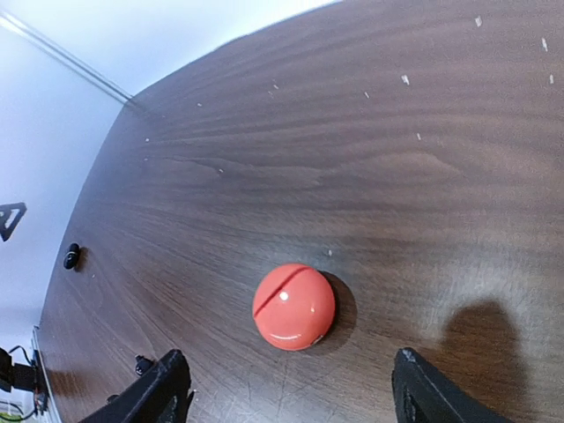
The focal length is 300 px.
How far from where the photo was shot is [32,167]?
57.7cm

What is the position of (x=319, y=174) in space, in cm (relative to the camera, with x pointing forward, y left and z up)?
(20.7, -2.3, 2.5)

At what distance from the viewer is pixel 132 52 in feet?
1.772

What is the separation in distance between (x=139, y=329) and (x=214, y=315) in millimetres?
118

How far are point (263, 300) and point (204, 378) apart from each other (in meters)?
0.091

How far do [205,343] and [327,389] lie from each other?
105 mm

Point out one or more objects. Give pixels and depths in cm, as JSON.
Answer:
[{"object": "red case", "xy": [294, 307], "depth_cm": 15.3}]

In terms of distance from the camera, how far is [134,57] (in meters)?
0.560

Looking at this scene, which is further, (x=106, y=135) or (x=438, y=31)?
(x=106, y=135)

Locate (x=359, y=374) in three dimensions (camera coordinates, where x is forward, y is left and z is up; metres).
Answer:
(0.137, -0.038, -0.086)

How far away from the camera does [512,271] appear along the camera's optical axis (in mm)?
112

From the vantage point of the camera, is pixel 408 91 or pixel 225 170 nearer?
pixel 408 91

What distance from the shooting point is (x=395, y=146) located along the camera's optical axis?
17.9cm

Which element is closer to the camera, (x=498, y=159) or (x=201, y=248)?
(x=498, y=159)

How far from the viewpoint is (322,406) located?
13.9 cm

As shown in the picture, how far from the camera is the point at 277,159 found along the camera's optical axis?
0.784ft

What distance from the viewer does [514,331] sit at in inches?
3.98

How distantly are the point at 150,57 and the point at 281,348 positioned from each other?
25.10 inches
